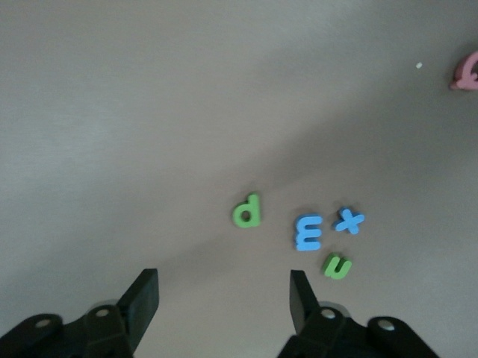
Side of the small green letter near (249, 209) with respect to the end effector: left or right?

right

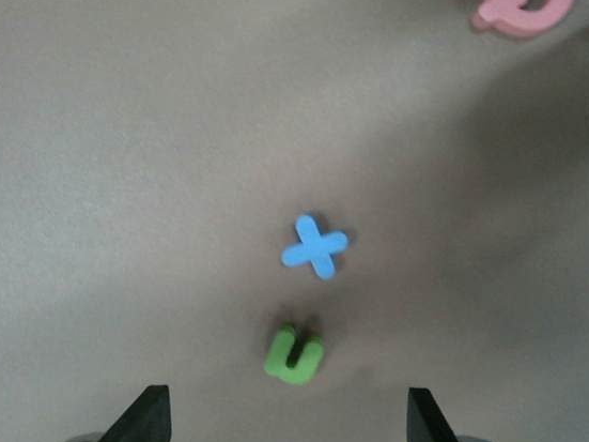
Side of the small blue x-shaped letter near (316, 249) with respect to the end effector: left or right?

right

